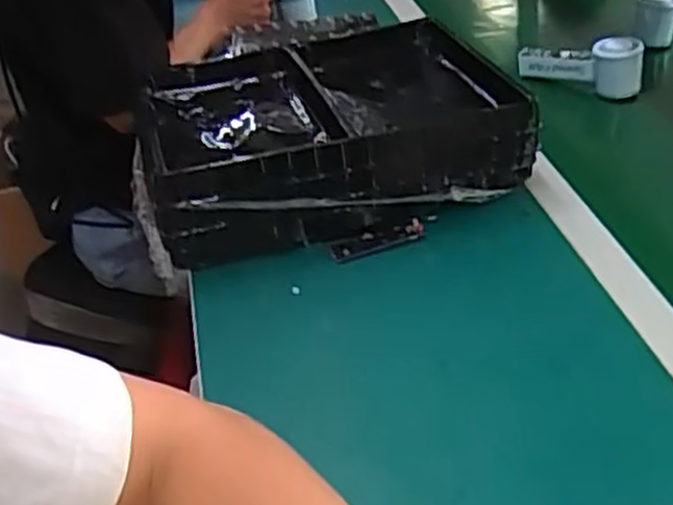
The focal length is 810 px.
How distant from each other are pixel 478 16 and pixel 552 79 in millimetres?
550

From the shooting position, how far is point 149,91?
93.7 centimetres

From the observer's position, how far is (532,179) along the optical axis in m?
0.807

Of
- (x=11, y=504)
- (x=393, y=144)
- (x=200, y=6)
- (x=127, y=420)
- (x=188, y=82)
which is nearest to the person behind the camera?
(x=11, y=504)

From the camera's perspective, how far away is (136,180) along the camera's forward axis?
3.080 feet

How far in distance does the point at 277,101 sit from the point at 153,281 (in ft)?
1.264

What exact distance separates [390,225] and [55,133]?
1.859ft

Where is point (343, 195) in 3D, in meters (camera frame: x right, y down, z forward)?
(0.006, -0.053, 0.753)

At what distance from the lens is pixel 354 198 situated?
75.9 centimetres

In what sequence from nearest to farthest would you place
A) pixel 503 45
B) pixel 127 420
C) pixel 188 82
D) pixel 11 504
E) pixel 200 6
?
pixel 11 504
pixel 127 420
pixel 188 82
pixel 200 6
pixel 503 45

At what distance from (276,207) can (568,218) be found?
0.280 m

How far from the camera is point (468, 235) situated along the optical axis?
76.2 cm

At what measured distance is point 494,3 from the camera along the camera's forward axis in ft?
4.829

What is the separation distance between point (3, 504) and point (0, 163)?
1.290 meters

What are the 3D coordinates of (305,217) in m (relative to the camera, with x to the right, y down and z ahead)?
(-0.028, -0.033, 0.759)

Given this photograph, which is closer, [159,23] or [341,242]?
[341,242]

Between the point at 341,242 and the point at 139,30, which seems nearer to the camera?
the point at 341,242

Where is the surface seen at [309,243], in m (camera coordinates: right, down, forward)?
(-0.025, -0.009, 0.773)

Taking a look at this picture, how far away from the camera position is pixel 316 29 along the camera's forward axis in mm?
1145

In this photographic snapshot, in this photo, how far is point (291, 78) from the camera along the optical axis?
0.949m

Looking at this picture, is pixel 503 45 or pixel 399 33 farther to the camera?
pixel 503 45

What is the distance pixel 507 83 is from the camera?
0.899 m

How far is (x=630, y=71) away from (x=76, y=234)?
2.498 feet
